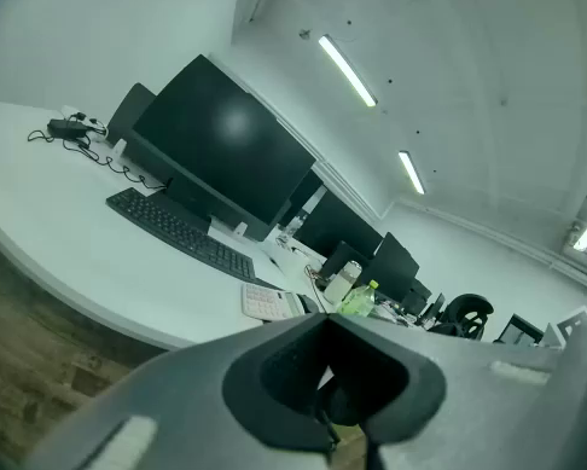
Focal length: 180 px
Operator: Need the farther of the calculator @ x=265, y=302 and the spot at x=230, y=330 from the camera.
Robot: calculator @ x=265, y=302
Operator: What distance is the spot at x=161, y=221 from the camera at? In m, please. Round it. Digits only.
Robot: 0.4
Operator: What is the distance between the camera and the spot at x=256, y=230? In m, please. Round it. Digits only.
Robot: 0.8
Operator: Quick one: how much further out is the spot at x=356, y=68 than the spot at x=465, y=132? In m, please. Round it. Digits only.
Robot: 0.3
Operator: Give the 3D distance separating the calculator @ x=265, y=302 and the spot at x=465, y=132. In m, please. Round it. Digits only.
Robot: 3.2
